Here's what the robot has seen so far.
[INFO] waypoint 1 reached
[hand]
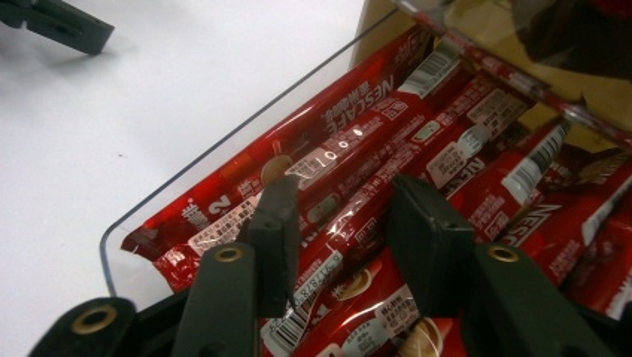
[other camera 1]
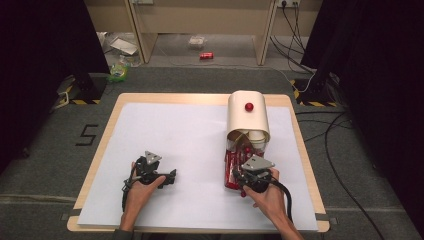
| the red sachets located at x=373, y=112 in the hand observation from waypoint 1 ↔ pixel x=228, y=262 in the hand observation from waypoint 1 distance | 8.4 cm |
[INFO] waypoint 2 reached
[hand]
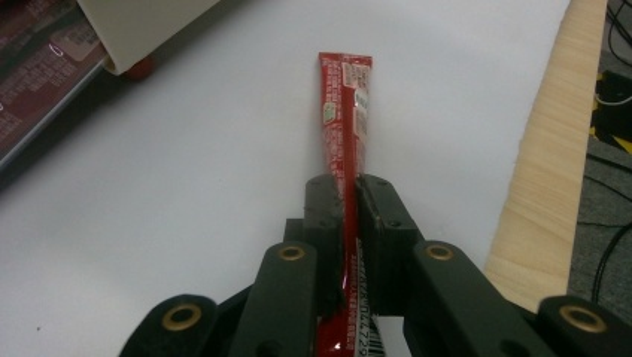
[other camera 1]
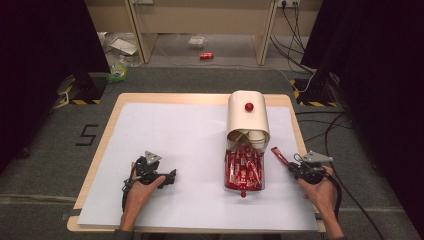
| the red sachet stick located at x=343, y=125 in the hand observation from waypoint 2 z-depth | 12.1 cm |
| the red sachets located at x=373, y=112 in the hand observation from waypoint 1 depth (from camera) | 12.4 cm |
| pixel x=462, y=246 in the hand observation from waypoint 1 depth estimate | 6.8 cm |
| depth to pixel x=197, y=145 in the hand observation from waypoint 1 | 18.7 cm |
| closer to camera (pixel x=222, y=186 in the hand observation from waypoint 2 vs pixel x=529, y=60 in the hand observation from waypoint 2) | Pixel x=222, y=186 in the hand observation from waypoint 2 |
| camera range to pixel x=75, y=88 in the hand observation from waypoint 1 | 19.9 cm |
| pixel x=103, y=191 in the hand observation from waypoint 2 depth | 12.3 cm |
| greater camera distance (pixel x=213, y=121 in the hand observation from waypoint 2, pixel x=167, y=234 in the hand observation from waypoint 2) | Pixel x=213, y=121 in the hand observation from waypoint 2 |
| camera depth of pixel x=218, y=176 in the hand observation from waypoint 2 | 12.9 cm |
